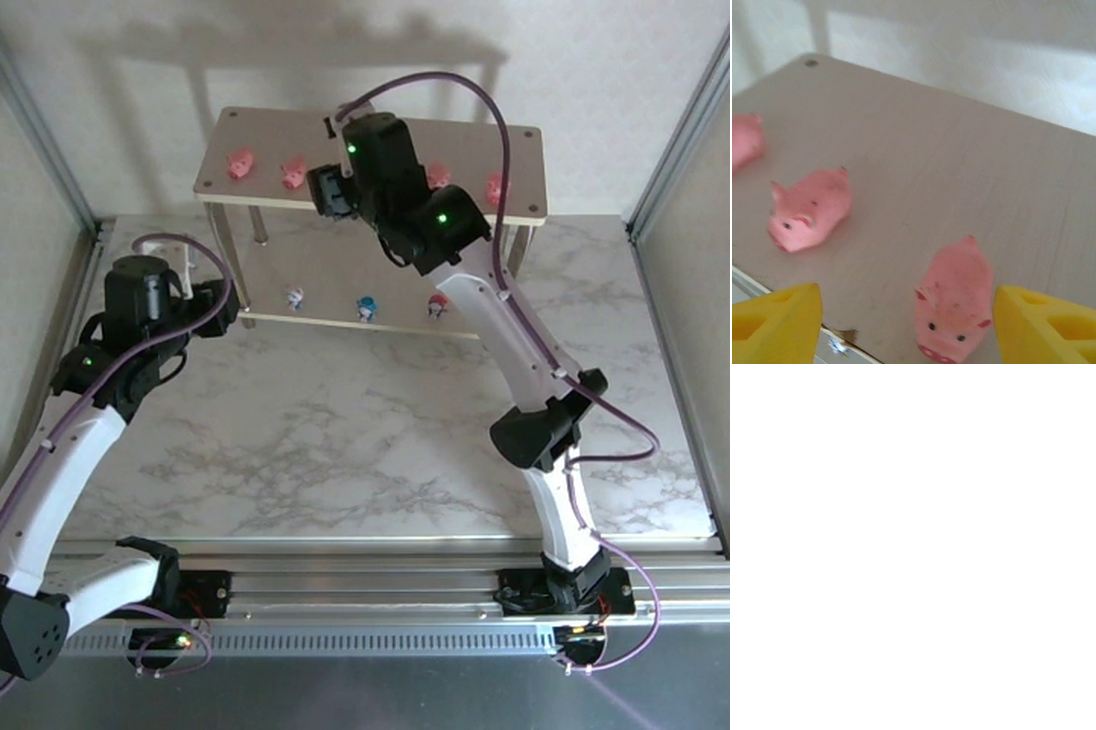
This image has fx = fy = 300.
Distance of the pink pig seen at (955,299) from the lens? approx. 117 millimetres
From the camera's point of view, is the point at (877,16) more than 160 millimetres away? yes
Say the depth of the point at (1092,237). approx. 163 millimetres
Estimate the extra distance from the camera to the point at (945,103) compared with the point at (836,305). approx. 108 millimetres
Range to the point at (1095,284)? approx. 146 millimetres
